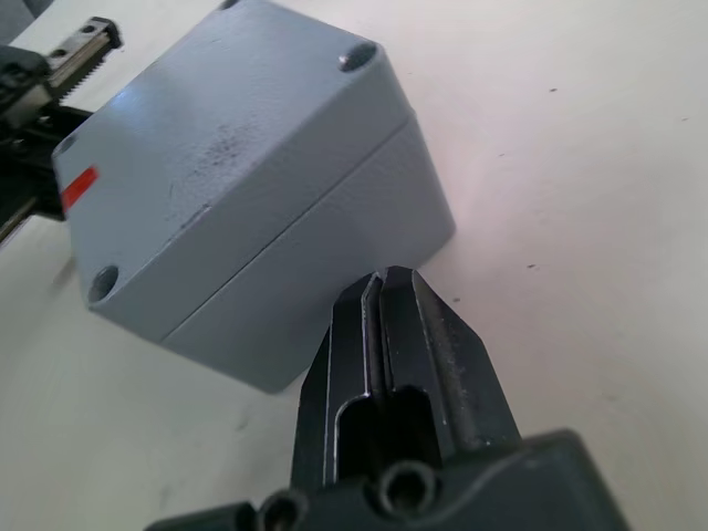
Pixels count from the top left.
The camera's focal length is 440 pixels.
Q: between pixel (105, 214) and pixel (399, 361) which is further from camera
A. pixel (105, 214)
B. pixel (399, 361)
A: A
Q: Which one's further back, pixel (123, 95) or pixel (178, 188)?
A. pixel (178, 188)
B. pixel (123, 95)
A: B
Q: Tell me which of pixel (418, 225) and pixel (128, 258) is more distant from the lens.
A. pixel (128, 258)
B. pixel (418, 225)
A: B
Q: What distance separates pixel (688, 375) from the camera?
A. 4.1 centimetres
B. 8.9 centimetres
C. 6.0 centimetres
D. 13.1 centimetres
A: B
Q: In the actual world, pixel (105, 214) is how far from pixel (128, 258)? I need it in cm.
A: 1.7 centimetres
